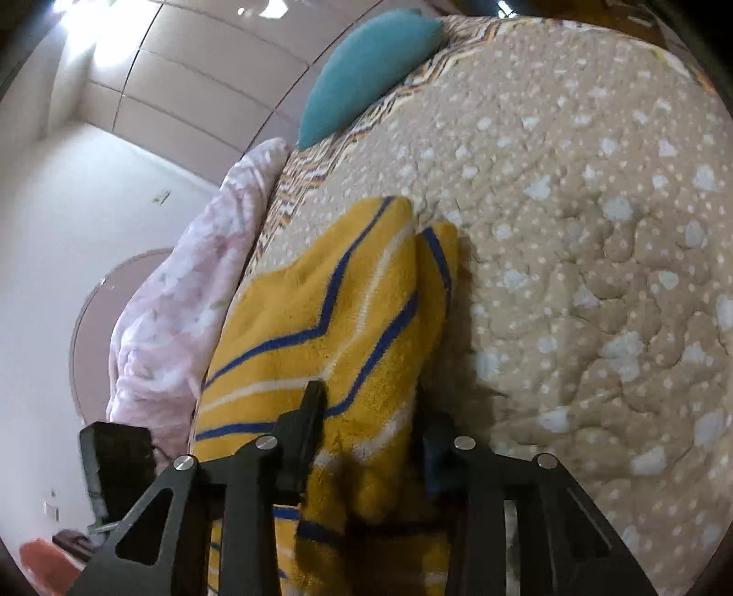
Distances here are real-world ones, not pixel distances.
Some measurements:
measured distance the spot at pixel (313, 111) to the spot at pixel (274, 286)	46.5 cm
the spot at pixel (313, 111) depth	47.3 cm
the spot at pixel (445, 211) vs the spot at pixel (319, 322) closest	The spot at pixel (319, 322)
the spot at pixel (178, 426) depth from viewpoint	60.2 cm
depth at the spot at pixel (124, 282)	119.7 cm
